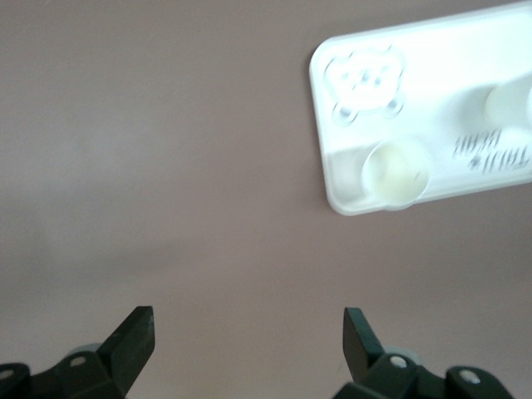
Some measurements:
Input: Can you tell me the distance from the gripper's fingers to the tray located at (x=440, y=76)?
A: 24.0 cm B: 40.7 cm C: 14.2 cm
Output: B: 40.7 cm
